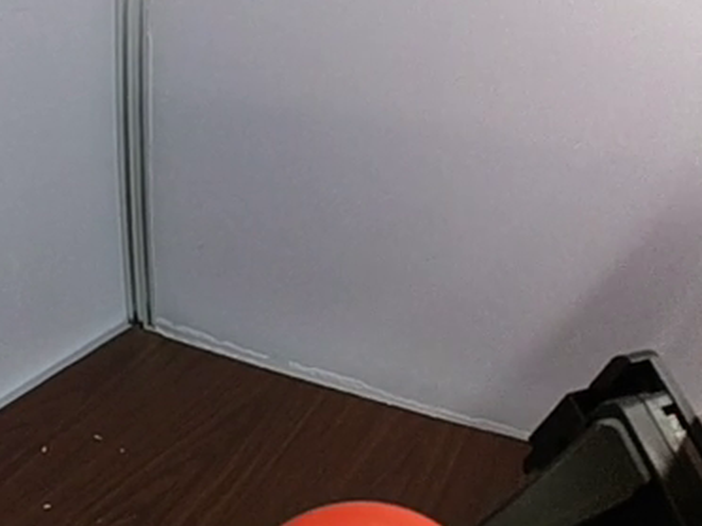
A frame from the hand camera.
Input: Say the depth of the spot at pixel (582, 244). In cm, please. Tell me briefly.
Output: In this image, the depth of the spot at pixel (582, 244) is roughly 64.4 centimetres.
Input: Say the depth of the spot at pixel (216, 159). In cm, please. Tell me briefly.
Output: In this image, the depth of the spot at pixel (216, 159) is roughly 78.3 centimetres.
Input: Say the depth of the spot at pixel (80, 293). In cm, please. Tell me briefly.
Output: In this image, the depth of the spot at pixel (80, 293) is roughly 77.9 centimetres.
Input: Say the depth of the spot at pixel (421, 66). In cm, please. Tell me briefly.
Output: In this image, the depth of the spot at pixel (421, 66) is roughly 65.3 centimetres.
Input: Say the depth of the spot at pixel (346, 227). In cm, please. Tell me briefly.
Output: In this image, the depth of the spot at pixel (346, 227) is roughly 74.3 centimetres.
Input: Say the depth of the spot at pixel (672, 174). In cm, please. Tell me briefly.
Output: In this image, the depth of the spot at pixel (672, 174) is roughly 58.6 centimetres.
